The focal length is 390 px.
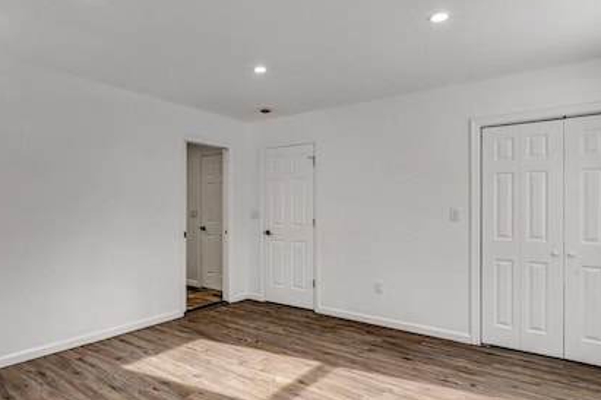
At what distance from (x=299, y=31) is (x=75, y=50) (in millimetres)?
1746

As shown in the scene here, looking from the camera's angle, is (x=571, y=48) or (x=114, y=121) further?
(x=114, y=121)

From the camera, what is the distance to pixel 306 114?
5023mm

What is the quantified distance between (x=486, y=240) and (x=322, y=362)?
1.93m

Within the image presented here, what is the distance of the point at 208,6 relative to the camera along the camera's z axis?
91.6 inches

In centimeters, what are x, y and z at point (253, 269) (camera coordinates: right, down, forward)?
(-68, 99, 549)

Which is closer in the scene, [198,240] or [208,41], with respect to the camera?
[208,41]

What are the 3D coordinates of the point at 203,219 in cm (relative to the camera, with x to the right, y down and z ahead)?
(-157, 32, 617)

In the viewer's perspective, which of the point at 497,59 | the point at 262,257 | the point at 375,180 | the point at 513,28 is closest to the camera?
the point at 513,28

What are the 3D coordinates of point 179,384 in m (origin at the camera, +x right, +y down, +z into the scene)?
(-0.90, 1.36, 2.79)

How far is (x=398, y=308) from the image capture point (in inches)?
169

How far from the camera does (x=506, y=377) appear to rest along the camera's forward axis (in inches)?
124

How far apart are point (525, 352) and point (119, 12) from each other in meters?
4.25

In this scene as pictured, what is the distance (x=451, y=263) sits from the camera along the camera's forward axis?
4.01 meters

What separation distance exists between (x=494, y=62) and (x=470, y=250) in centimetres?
171

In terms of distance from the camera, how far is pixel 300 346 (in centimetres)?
367

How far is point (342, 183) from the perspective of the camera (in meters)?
4.71

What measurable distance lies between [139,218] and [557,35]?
396cm

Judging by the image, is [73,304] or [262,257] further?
[262,257]

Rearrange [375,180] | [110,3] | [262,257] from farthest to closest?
[262,257]
[375,180]
[110,3]

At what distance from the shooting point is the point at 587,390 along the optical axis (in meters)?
2.99

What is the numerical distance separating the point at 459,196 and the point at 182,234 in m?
3.04

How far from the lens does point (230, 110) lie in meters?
4.78
